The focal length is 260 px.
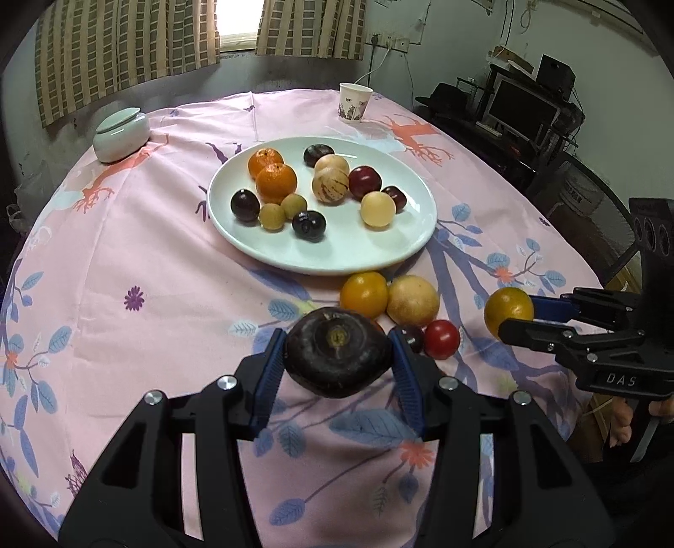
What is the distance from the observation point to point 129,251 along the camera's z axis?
0.218m

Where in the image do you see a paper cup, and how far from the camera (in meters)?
(355,102), 0.456 meters

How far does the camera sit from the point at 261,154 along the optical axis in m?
0.285

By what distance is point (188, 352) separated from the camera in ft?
0.551

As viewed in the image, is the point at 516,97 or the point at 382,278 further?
the point at 516,97

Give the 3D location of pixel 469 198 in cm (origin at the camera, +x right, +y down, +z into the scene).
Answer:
(20.1, -10.6, 34.8)

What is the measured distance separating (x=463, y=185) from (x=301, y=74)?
101.9 centimetres

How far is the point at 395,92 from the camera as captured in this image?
114.7 cm

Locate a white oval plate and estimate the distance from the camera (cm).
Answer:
(379,249), 25.5 cm

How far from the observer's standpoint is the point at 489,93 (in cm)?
109.9

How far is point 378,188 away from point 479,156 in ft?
3.128

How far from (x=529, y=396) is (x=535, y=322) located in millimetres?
87

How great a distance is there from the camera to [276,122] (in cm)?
46.0

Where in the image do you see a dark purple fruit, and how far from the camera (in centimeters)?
(337,352), 10.4 centimeters

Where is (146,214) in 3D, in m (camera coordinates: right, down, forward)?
(-0.239, -0.066, 0.255)

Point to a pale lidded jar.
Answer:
[121,134]

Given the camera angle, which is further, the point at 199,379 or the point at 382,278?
the point at 382,278

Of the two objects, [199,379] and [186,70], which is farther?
[186,70]

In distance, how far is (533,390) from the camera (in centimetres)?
15.9

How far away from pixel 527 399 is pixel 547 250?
361mm

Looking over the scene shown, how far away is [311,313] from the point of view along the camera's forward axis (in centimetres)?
11.8
